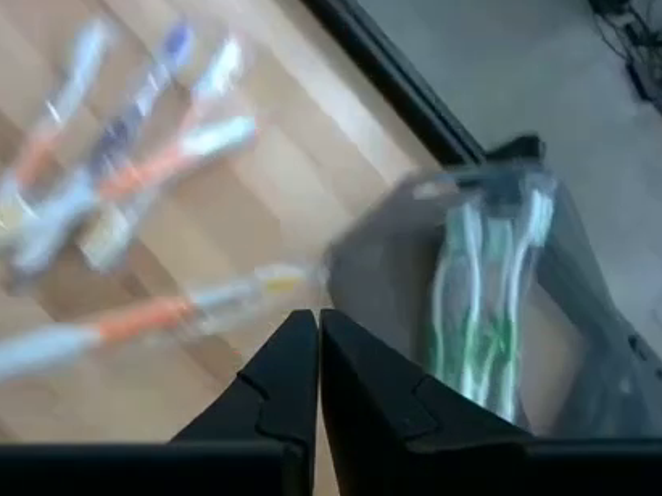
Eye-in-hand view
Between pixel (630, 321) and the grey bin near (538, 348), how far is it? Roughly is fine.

That's roughly 179 cm.

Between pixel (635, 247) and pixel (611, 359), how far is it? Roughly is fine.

That's roughly 194 cm.

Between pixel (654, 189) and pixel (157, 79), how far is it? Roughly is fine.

That's roughly 246 cm.

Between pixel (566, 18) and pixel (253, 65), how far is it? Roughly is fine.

That's roughly 246 cm.

